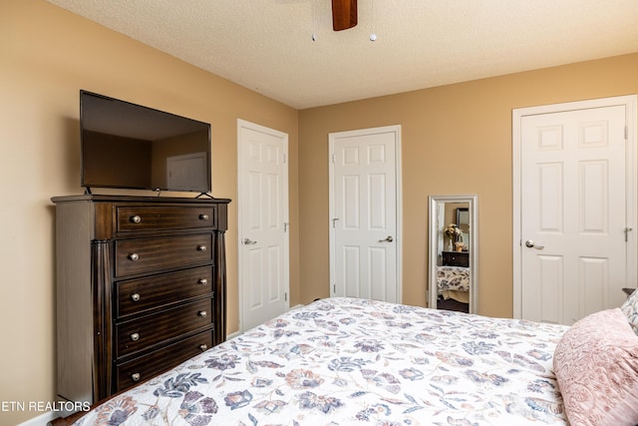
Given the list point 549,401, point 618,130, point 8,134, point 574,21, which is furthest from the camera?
point 618,130

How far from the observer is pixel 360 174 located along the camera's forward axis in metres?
3.91

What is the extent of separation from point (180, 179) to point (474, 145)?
2710 mm

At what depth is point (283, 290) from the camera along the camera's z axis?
4016mm

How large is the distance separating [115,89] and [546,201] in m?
3.62

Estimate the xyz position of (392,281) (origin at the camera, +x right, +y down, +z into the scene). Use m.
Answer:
(0.81, 0.76, 3.72)

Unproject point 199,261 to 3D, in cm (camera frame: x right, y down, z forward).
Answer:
(-82, 34, 232)

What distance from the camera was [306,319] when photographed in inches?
75.1

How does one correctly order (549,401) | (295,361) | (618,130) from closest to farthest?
(549,401)
(295,361)
(618,130)

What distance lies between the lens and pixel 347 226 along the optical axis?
13.1 ft

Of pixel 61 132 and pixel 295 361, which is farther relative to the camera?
pixel 61 132

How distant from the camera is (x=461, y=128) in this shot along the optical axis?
3387mm

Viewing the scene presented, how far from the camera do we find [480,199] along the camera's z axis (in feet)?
10.9

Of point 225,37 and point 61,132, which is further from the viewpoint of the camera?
point 225,37

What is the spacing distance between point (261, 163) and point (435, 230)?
1975 mm

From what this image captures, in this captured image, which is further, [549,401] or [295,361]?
[295,361]

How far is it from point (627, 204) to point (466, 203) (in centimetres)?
122

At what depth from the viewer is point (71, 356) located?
189 cm

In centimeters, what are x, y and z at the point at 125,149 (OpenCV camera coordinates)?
(-121, -40, 212)

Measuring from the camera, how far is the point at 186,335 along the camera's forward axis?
2.21 metres

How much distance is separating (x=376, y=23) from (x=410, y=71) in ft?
3.03

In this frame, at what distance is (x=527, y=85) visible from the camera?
10.1 feet

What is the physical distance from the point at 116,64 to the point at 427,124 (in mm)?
2821
